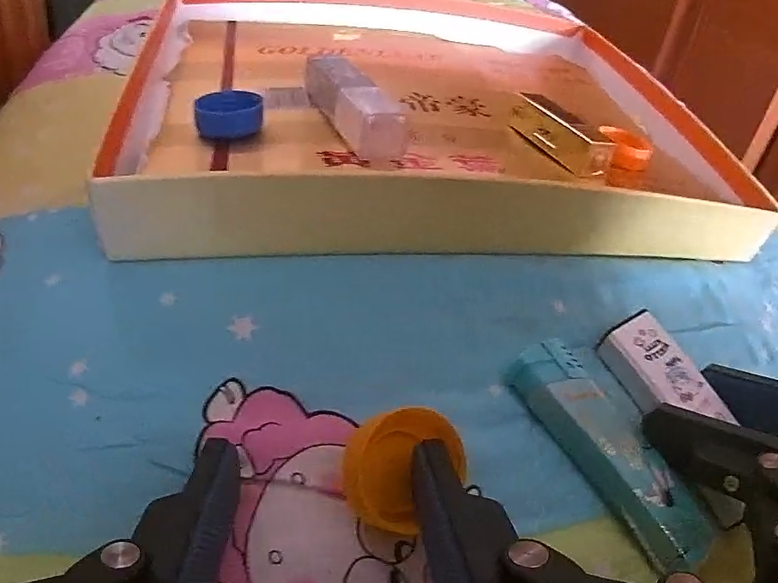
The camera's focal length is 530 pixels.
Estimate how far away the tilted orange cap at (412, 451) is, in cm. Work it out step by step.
True size ≈ 3.1 cm
Opposite edges: (358, 517), (443, 415)
Apparent size = √((443 - 358)² + (517 - 415)²) = 133 px
Distance from the camera = focal length × true size / apparent size = 530 × 3.1 / 133 = 12.4 cm
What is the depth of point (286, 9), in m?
0.31
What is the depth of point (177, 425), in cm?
13.1
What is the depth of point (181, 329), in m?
0.15
